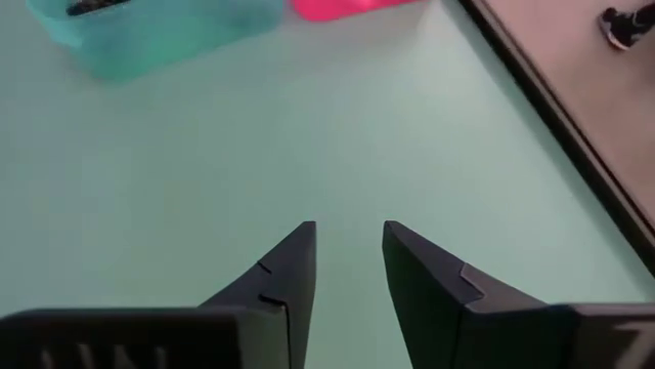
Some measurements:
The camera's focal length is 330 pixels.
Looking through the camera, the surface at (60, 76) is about 0.255m away.
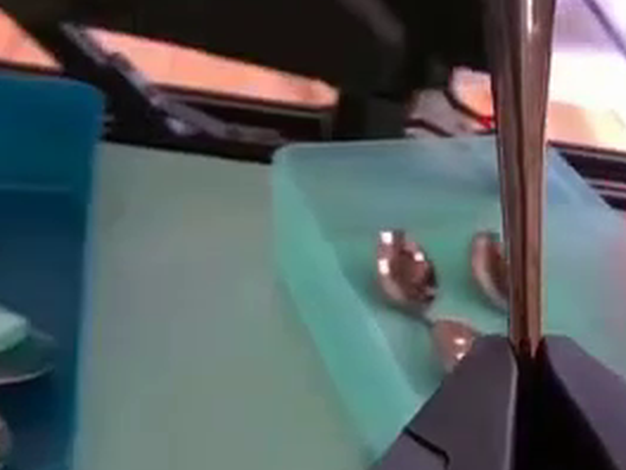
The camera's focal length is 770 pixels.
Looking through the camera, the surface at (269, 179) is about 0.519m away.
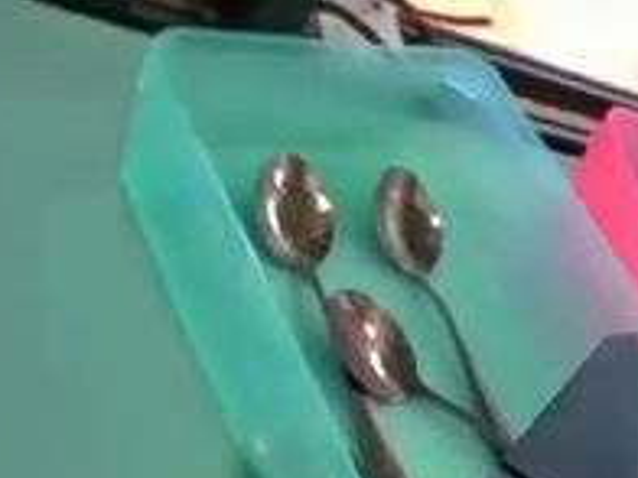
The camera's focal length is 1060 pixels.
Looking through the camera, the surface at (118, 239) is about 0.455m away.
